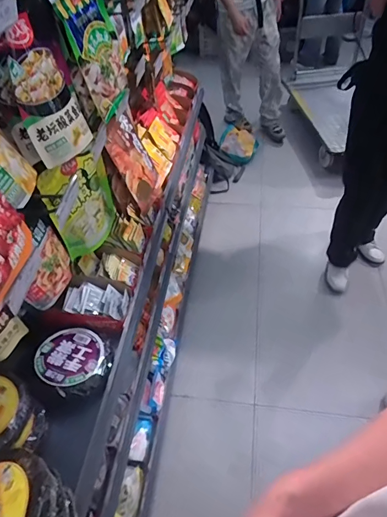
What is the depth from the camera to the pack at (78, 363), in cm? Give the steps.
Opposite edges: (33, 362), (112, 362)
True size across the line of sight: about 20.1 cm
Size in the image = 112 - 33 = 79 px
Focal length: about 400 px
Distance from the camera = focal length * true size / size in the image = 400 * 20.1 / 79 = 101.8 cm
